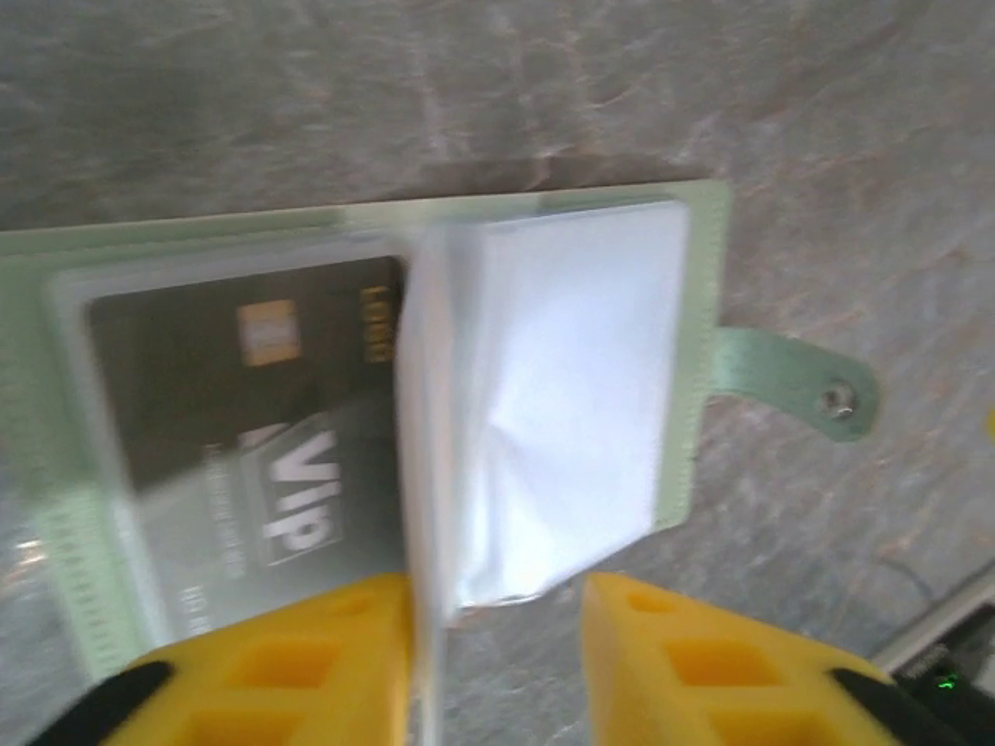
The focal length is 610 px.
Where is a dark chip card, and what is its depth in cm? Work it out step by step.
Pixel: (246, 384)
Opposite edges: (116, 464), (393, 414)
Span in the image = sqrt((393 - 116)**2 + (464 - 414)**2) = 281 px
Actual span ~ 5.0 cm
Distance from the camera = focal length * actual span / span in the image = 610 * 5.0 / 281 = 10.9 cm
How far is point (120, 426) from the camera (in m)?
0.10
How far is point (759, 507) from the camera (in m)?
0.23
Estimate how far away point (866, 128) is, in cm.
18.6
